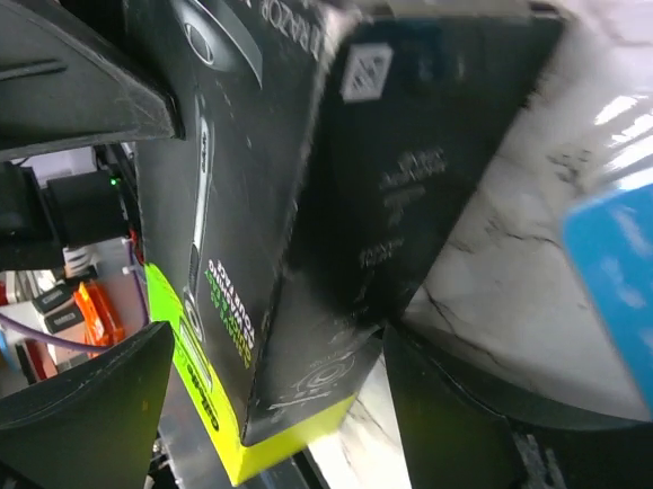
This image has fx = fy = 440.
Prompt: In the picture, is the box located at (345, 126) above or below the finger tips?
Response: Above.

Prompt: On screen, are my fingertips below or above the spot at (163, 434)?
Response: Above.

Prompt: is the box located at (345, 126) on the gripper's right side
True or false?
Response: True.

